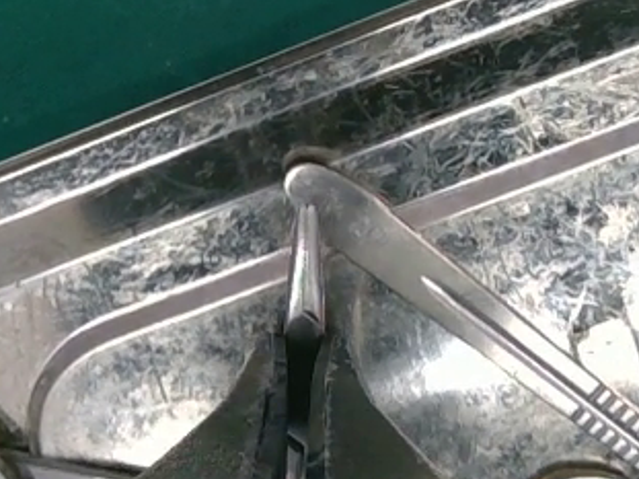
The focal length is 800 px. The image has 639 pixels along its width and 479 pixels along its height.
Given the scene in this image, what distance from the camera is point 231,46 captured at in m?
0.145

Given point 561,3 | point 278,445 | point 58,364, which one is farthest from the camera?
point 58,364

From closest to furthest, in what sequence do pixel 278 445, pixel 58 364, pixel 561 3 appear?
pixel 278 445 → pixel 561 3 → pixel 58 364

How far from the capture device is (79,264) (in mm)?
155

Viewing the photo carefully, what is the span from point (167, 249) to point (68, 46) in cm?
4.1

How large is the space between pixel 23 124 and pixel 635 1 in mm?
114

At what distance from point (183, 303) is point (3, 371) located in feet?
0.128

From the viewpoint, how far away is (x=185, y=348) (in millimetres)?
157

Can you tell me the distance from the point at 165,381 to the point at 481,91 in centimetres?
8.2

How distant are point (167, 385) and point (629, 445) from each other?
0.092 metres

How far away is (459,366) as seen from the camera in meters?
0.155

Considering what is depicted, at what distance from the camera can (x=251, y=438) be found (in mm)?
95

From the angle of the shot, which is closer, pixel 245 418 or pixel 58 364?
pixel 245 418

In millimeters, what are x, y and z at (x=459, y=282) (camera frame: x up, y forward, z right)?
(-8, 151, 26)

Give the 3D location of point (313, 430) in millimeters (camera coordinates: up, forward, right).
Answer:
(-23, 98, -1)

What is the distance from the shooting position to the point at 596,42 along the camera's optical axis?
140 millimetres

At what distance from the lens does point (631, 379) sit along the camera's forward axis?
154mm

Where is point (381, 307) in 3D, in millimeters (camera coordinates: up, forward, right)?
(-13, 153, 12)

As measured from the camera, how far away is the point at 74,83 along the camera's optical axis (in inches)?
5.85

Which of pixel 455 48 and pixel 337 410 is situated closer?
pixel 337 410

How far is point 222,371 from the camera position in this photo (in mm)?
158

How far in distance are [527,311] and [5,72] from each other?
4.22 inches

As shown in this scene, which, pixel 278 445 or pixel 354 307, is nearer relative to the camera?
pixel 278 445
